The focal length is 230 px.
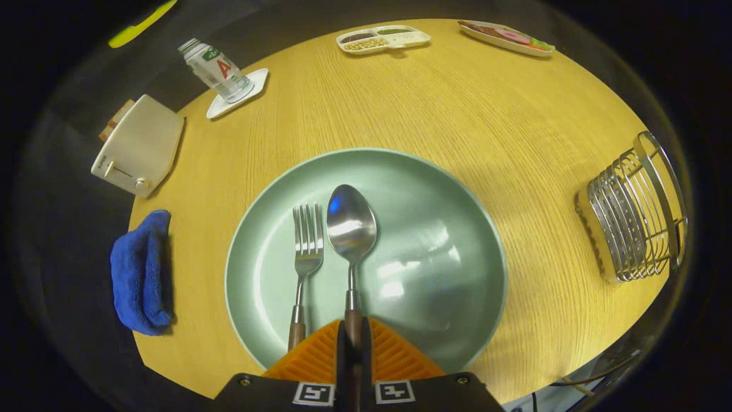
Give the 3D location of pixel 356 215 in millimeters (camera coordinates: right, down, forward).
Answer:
(-7, 7, 158)

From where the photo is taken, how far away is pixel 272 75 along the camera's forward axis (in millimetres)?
361

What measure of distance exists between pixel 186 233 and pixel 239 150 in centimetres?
13.6

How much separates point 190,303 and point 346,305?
0.185m

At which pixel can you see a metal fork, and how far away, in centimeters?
[307,241], 16.5 centimeters

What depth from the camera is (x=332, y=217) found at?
16.1 centimetres

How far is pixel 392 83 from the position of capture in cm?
25.1

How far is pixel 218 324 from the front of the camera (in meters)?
0.155

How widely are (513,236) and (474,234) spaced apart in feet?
0.132

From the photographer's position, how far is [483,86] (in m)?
0.222

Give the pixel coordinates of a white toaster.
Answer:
(139, 146)

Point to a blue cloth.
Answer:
(140,272)

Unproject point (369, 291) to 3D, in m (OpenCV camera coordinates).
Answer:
(0.003, 0.065, 0.144)

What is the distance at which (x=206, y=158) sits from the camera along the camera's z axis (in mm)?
275

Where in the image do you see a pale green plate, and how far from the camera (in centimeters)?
[435,201], 15.2 centimeters

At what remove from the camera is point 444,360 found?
10.2cm

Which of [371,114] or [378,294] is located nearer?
[378,294]

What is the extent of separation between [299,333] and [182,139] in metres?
0.483

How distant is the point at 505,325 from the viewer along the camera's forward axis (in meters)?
0.115

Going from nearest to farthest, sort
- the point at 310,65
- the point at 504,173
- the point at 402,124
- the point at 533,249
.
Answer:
the point at 533,249, the point at 504,173, the point at 402,124, the point at 310,65

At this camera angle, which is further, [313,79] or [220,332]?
[313,79]

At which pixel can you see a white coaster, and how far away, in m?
(256,84), 0.335 m

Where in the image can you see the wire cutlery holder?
(635, 209)
